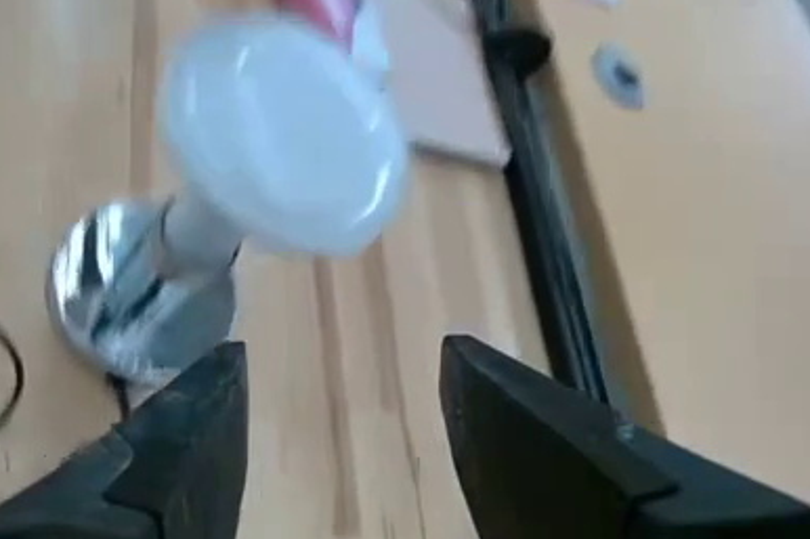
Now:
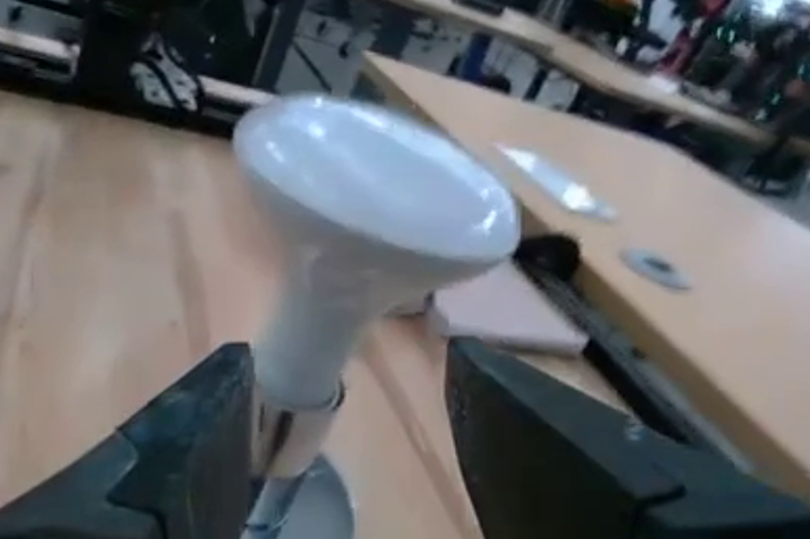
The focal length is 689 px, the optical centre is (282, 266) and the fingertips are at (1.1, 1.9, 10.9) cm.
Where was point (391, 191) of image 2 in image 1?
[282, 170]
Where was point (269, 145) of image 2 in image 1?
[189, 81]
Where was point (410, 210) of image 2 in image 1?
[295, 196]
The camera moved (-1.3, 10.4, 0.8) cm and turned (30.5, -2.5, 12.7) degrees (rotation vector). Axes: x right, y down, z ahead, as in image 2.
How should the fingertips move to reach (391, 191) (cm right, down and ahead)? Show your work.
Same point in image 1: (282, 170)
Lens distortion: small
With the camera's turn undone = (282, 170) rotated by (-30.5, 2.5, -12.7) degrees = (334, 548)
Disparity in y = 548 - 191 = 357 px
Pixels from centre = 548 - 266 = 282 px
Depth = (focal length · move down - pixels from centre · move ahead) / disparity = (689 · 10.4 - 282 · 0.8) / 357 = (7165.6 - 225.6) / 357 = 6940 / 357 = 19.4 cm
Right of the camera = (x - centre x) · depth / focal length = (391 - 282) · 19.4 / 689 = 3.1 cm
Down from the camera = (y - centre y) · depth / focal length = (191 - 266) · 19.4 / 689 = -2.1 cm
From the fingertips = (right, down, depth) - fingertips = (3.1, -2.1, 19.4) - (1.1, 1.9, 10.9) = (2.0, -4.0, 8.5) cm
Between the fingers? no
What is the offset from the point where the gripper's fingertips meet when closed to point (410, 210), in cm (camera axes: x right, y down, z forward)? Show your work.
Same point in image 1: (295, 196)
Lens distortion: small
With the camera's turn undone = (295, 196) rotated by (-30.5, 2.5, -12.7) degrees = (355, 575)
Disparity in y = 575 - 210 = 365 px
Pixels from centre = 575 - 266 = 309 px
Depth = (focal length · move down - pixels from centre · move ahead) / disparity = (689 · 10.4 - 309 · 0.8) / 365 = (7165.6 - 247.2) / 365 = 6918.4 / 365 = 19.0 cm
Right of the camera = (x - centre x) · depth / focal length = (410 - 282) · 19.0 / 689 = 3.5 cm
Down from the camera = (y - centre y) · depth / focal length = (210 - 266) · 19.0 / 689 = -1.5 cm
From the fingertips = (right, down, depth) - fingertips = (3.5, -1.5, 19.0) - (1.1, 1.9, 10.9) = (2.4, -3.4, 8.1) cm
Between the fingers? no
